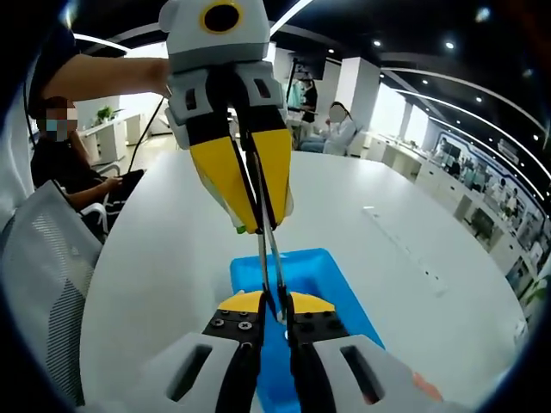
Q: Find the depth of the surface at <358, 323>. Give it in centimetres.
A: Looks like 15.2cm.
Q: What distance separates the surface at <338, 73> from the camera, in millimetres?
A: 3294mm, roughly.
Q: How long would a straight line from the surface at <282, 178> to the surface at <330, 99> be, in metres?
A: approx 4.626m
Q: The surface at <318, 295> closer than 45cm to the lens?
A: yes
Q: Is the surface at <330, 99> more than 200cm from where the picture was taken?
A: yes
